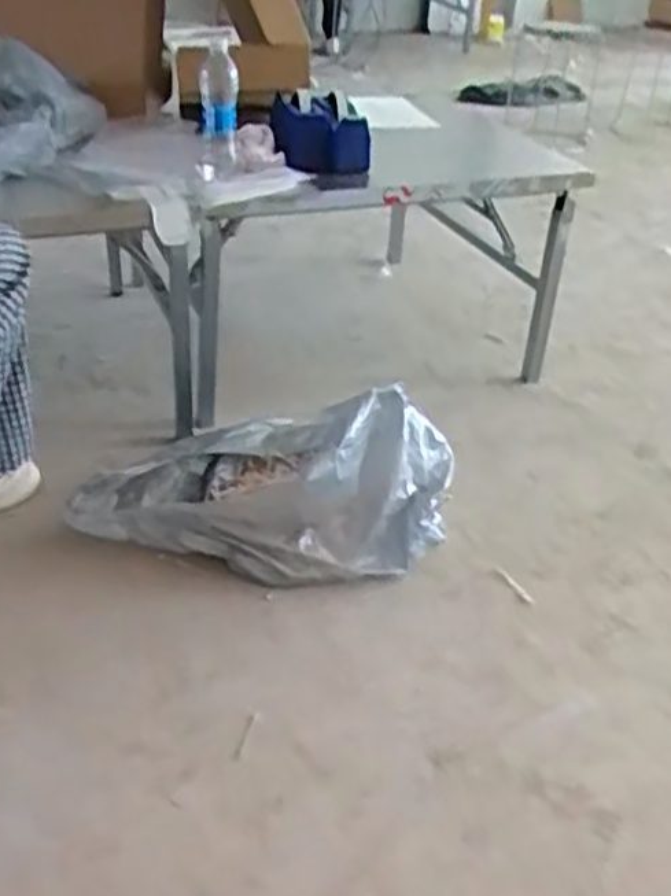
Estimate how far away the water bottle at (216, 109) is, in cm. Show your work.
Edges: (216, 38), (221, 176)
Physical size ≈ 23.4 cm
Size in pixels = √((221 - 216)² + (176 - 38)²) = 138 px
Focal length ≈ 920 px
Distance = focal length × physical size / size in pixels = 920 × 23.4 / 138 = 156.0 cm
